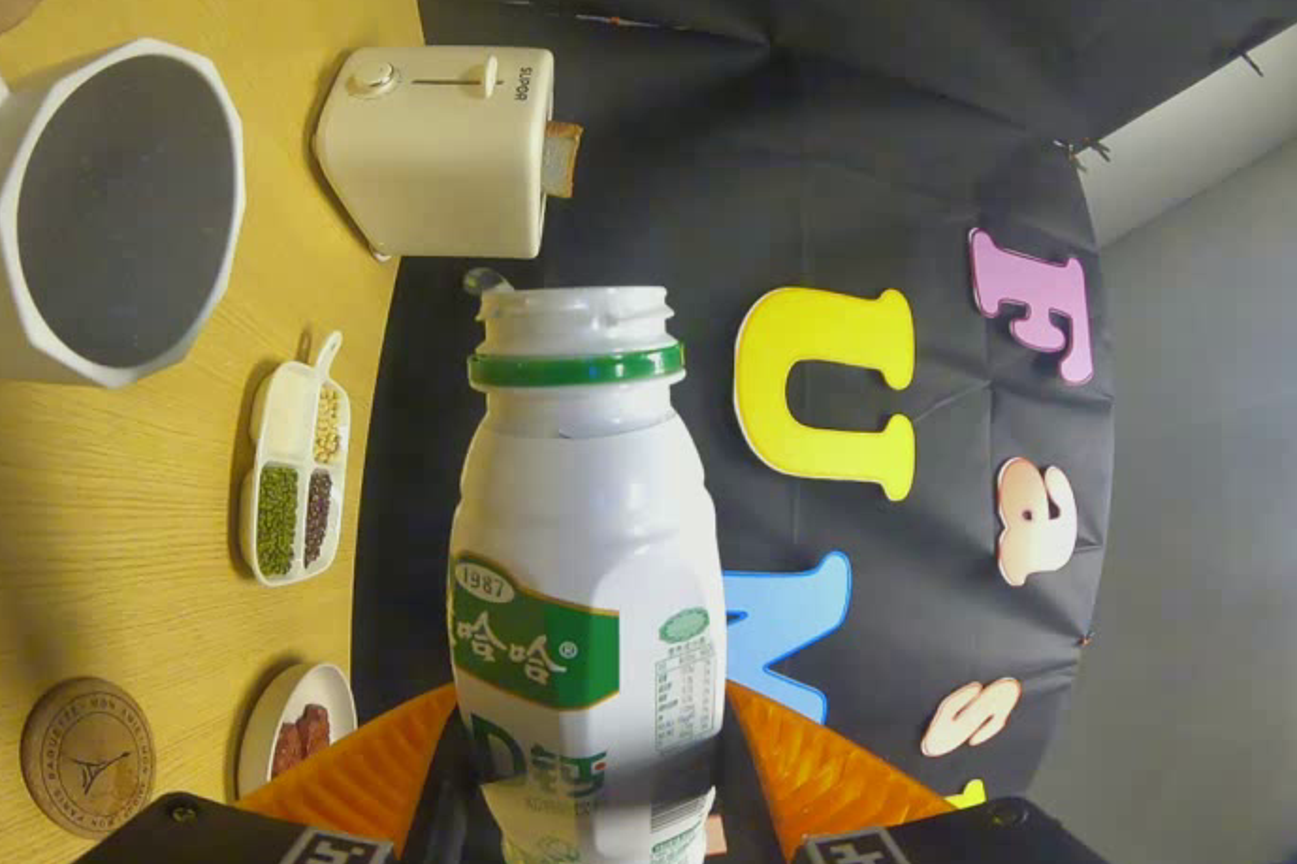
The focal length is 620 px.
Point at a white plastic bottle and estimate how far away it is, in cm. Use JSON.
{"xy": [584, 571], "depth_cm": 9.9}
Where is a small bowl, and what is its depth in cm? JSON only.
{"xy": [309, 684], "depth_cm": 45.7}
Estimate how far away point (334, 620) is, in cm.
61.9
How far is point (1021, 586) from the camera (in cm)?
91.6
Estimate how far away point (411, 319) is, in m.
0.833
